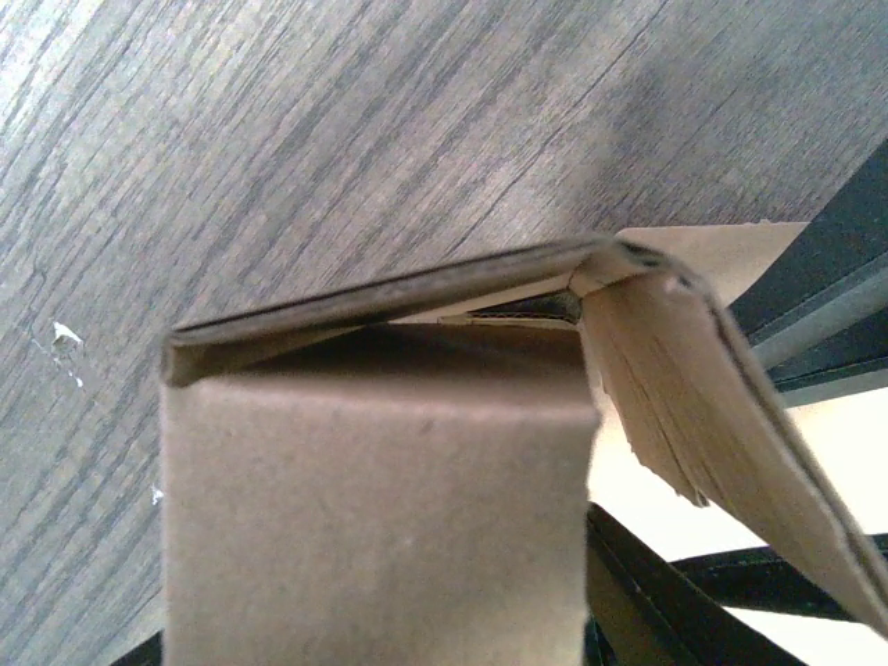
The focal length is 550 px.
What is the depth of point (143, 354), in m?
0.181
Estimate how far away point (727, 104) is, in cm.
15.1
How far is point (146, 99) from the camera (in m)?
0.174
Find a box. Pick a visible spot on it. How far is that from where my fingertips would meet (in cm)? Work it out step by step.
Where the fingertips would meet: at (453, 535), depth ~ 9.5 cm
Box: at (378, 443), depth ~ 5.0 cm
Forward = object depth - fingertip depth = 5.0 - 9.5 = -4.5 cm
Right of the fingertips ~ -0.7 cm
Down from the fingertips ~ -2.5 cm
Straight-line distance = sqrt(forward**2 + right**2 + down**2) = sqrt((-4.5)**2 + (-0.7)**2 + (-2.5)**2) = 5.2 cm
